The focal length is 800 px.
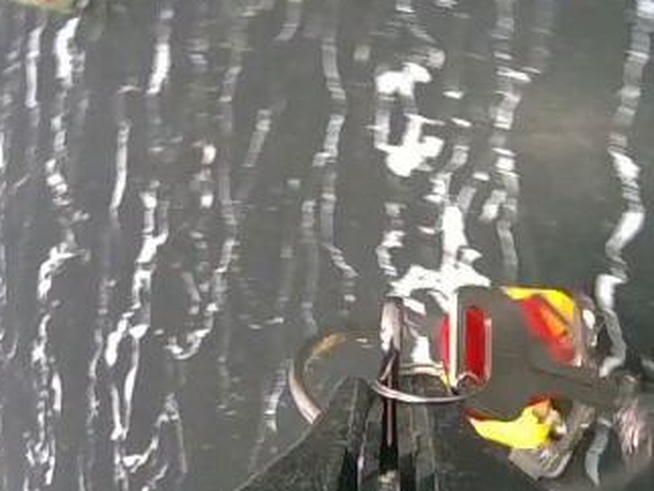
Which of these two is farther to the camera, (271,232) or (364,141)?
(271,232)

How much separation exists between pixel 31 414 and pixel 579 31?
18.57 inches

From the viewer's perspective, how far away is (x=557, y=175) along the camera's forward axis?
0.24 meters

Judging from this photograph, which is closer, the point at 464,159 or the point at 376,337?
the point at 464,159

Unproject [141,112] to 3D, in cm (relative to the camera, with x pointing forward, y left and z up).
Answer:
(45.0, 9.9, 7.2)

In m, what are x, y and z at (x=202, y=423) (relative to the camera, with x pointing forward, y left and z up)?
(0.398, 0.061, -0.088)

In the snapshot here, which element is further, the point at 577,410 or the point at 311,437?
the point at 577,410

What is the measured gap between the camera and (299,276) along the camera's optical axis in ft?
1.11

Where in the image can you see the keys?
[476, 341]

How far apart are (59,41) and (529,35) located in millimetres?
373

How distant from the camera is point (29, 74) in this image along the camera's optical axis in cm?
57.5

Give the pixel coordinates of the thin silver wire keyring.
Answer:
(368, 358)

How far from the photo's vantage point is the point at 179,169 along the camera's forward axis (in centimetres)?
41.7

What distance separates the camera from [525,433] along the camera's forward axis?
23.6 centimetres

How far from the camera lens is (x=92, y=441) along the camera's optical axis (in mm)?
495

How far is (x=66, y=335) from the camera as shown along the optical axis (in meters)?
0.53

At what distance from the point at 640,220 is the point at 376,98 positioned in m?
0.12

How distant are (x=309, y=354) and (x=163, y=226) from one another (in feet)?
0.46

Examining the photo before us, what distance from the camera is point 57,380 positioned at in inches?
21.11
